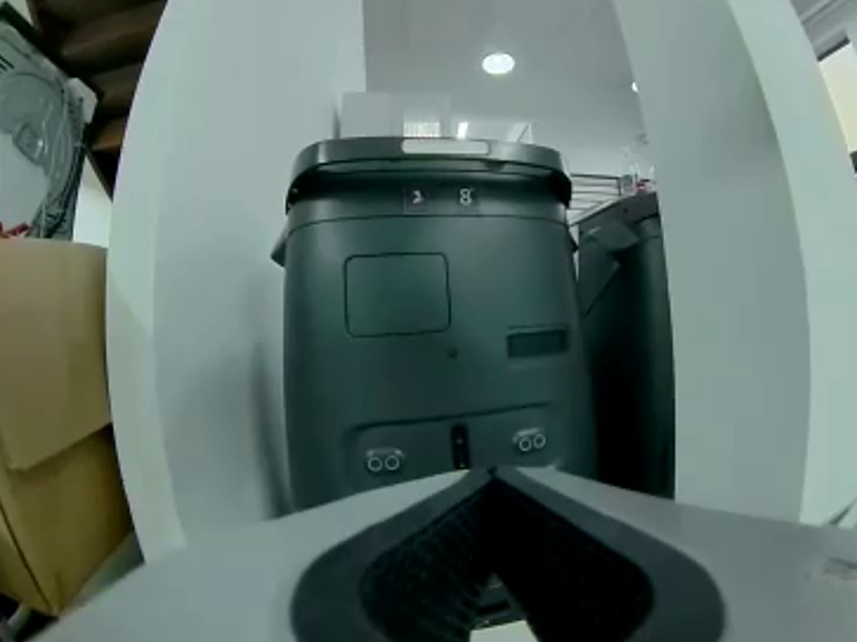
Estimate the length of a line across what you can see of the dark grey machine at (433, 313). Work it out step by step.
True span ~ 48.9 cm
Edges: (284, 327), (573, 300)
Apparent span = sqrt((573 - 284)**2 + (327 - 300)**2) = 290 px
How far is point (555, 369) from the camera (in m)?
0.584
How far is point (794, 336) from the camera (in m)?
0.326
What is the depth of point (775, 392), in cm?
35.1
